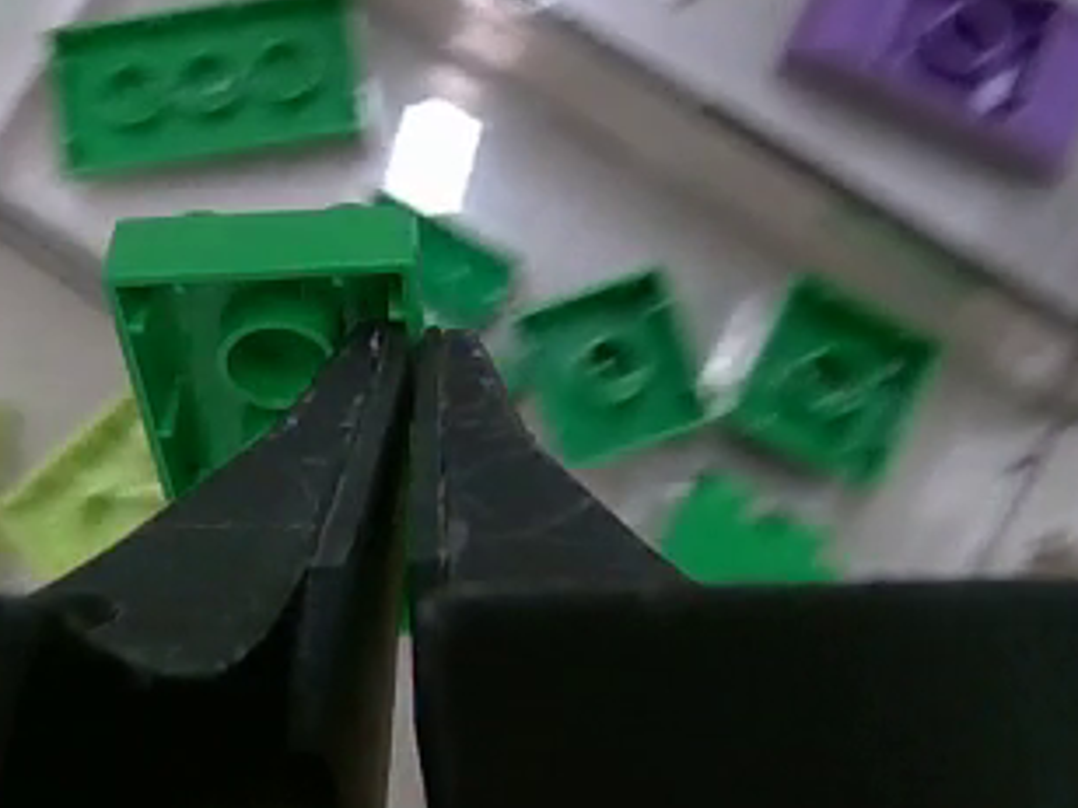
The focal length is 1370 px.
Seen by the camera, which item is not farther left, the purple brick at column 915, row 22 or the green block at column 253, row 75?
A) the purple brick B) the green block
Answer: A)
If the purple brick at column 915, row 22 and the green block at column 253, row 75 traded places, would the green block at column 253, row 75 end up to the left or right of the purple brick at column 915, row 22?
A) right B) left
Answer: A)
